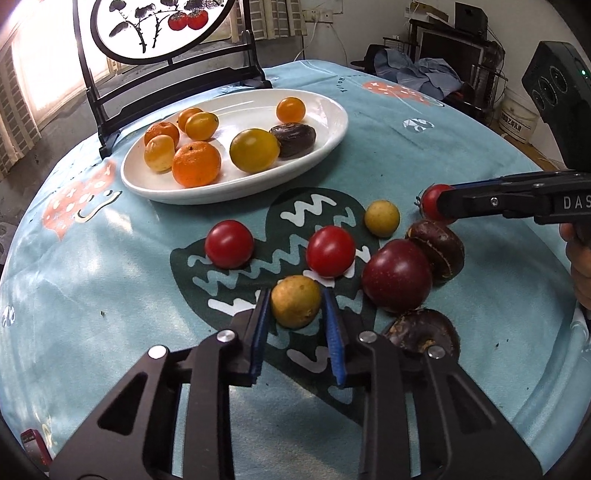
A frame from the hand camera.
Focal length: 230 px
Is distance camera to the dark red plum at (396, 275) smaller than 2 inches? no
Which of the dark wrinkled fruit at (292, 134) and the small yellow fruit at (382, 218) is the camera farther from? the dark wrinkled fruit
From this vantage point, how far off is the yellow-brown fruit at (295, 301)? approx. 108 millimetres
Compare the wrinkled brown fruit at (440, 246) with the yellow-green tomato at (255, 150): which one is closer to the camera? the wrinkled brown fruit
